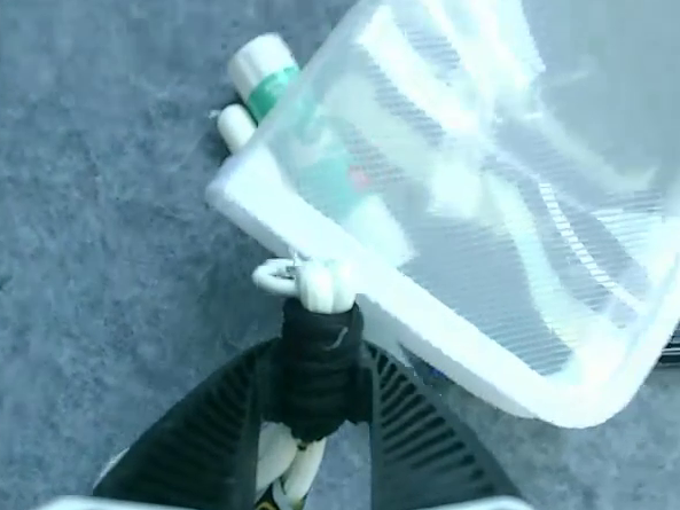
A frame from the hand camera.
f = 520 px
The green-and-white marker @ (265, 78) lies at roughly 16 centimeters from the camera.
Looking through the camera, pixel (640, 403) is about 16 centimeters away.
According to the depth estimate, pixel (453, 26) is 17 centimeters from the camera.
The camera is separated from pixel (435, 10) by 17 centimeters.
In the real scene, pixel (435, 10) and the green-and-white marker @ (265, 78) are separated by 6 centimeters, point to point.
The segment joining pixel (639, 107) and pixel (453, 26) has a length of 7 centimeters.
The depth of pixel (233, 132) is 16 centimeters.
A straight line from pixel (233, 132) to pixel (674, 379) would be 16 centimeters long.
